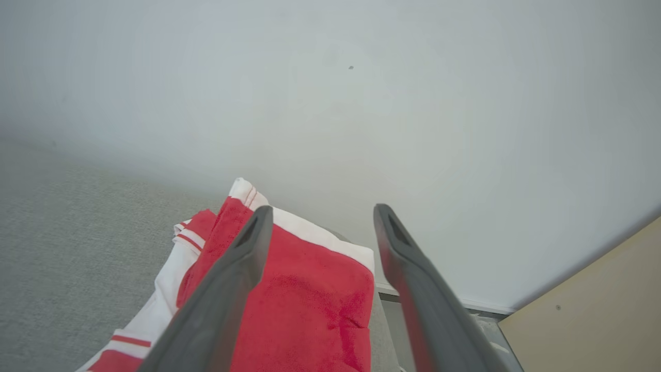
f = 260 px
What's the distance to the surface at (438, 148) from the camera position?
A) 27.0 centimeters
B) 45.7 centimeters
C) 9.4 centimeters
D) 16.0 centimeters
B
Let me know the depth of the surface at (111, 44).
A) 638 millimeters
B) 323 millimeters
B
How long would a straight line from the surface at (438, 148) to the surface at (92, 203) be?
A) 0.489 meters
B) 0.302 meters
A
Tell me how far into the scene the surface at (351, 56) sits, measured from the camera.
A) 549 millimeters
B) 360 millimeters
B
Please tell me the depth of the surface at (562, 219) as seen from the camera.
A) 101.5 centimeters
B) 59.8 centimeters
B
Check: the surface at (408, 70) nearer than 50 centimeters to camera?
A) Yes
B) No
A
